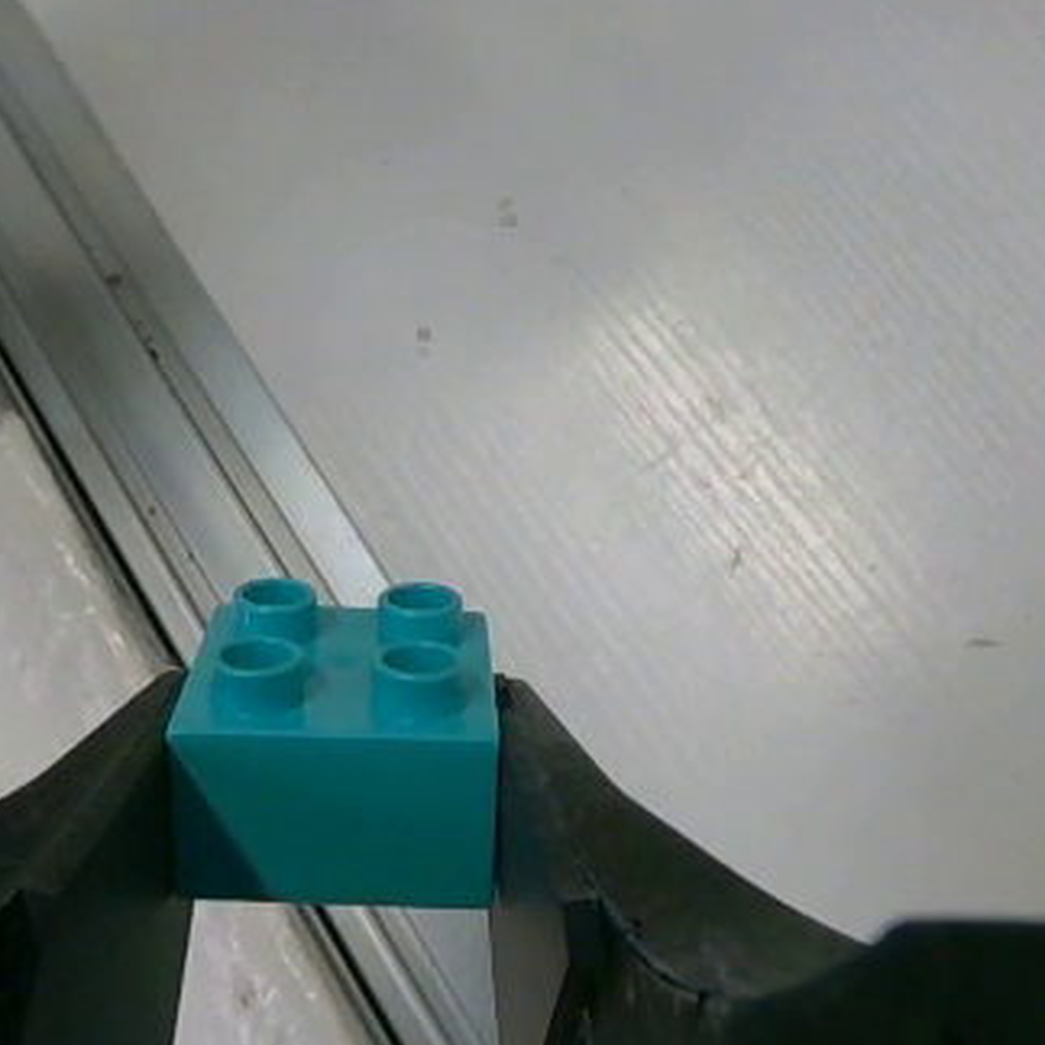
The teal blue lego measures 3 cm across.
